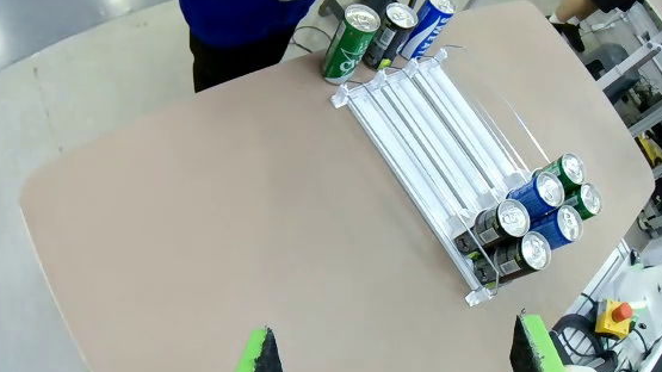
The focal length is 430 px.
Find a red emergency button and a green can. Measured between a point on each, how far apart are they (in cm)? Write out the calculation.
Red emergency button: pixel (622, 312), depth ≈ 79.8 cm
Green can: pixel (354, 33), depth ≈ 56.1 cm
Gap across the image ≈ 73.3 cm
Depth gap = 79.8 - 56.1 = 23.7 cm
Total distance = sqrt(gap across the image^2 + depth gap^2) = sqrt(73.3^2 + 23.7^2) = 77.0 cm
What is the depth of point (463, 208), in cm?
66.6
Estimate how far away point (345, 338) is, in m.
0.538
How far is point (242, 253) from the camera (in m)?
0.527
